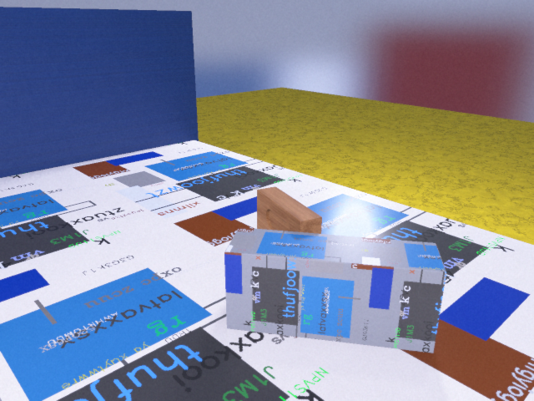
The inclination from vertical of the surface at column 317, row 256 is 89 deg.
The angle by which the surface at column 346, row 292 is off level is 90 deg.
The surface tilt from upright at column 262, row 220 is 1 deg.
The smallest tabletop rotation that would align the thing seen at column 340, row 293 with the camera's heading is 80 deg.
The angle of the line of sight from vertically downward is 69 deg.
